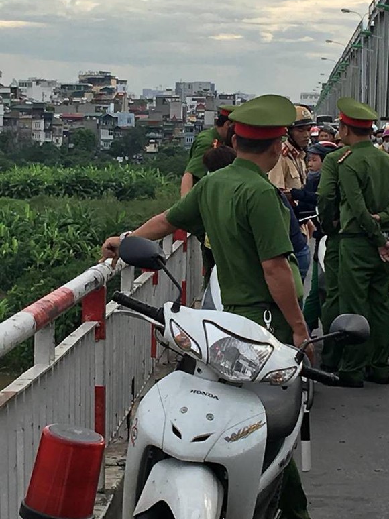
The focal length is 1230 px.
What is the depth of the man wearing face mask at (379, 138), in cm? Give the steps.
Edges: (380, 128), (378, 148)
Actual size: about 27.4 cm
Size in pixels = sqrt((380 - 378)^2 + (148 - 128)^2) = 20 px
Distance = focal length * actual size / size in pixels = 1230 * 27.4 / 20 = 1685.1 cm
